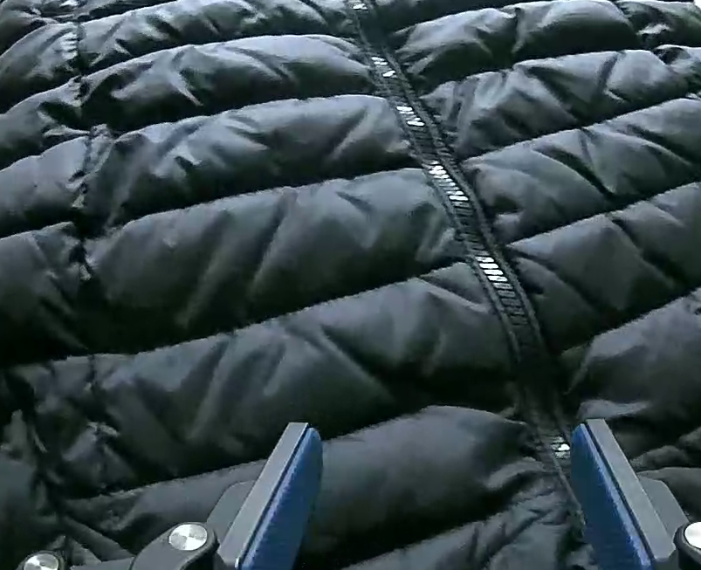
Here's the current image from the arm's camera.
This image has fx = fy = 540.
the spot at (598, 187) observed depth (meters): 0.213
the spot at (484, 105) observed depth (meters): 0.241
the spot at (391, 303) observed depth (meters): 0.192
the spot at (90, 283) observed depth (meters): 0.183
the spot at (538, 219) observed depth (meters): 0.208
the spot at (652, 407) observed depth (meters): 0.175
